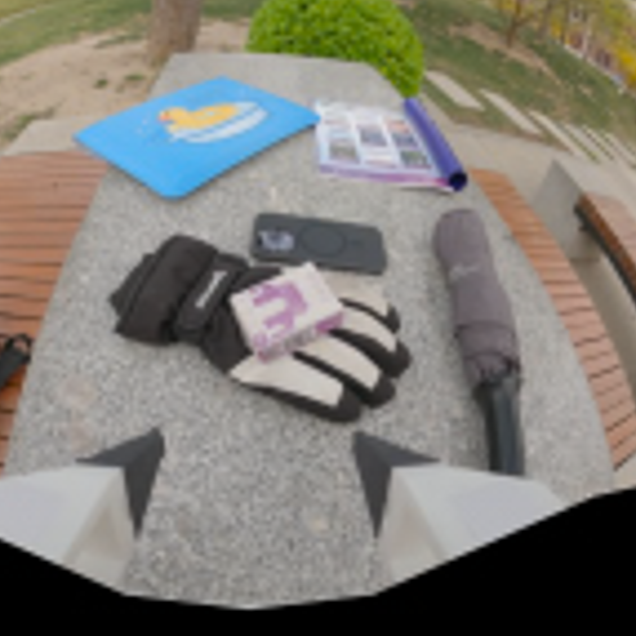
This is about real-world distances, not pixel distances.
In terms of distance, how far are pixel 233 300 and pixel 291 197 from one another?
22.4 centimetres

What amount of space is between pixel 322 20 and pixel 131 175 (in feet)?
5.037

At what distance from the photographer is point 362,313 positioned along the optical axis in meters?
0.328

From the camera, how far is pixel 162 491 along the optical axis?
0.241m

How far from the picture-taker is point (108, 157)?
17.17 inches

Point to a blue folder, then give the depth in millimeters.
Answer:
[197,131], 494 millimeters

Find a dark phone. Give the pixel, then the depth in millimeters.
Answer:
(318, 242), 416 millimeters

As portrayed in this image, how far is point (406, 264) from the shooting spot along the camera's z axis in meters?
0.431

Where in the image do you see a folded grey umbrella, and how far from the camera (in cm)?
(478, 322), 33.5 cm

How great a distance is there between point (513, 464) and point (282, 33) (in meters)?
1.907

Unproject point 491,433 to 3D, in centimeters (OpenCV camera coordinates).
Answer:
(14.7, 10.0, 29.2)

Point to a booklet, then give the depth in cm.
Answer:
(380, 144), 59.4 cm

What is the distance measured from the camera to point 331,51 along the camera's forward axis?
147.5 cm

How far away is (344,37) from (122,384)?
177.0 centimetres

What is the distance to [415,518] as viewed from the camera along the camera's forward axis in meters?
0.086

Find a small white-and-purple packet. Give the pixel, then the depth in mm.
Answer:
(282, 309), 294 mm

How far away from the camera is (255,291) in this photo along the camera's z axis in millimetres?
301

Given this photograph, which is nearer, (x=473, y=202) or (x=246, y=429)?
(x=246, y=429)

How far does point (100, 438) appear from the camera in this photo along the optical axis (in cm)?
25.3

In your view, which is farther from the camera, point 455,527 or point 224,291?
point 224,291

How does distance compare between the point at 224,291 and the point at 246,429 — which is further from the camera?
the point at 224,291

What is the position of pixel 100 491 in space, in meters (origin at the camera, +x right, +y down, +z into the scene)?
(-0.052, 0.047, 0.081)

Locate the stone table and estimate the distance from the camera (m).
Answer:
(175, 527), 0.228 m
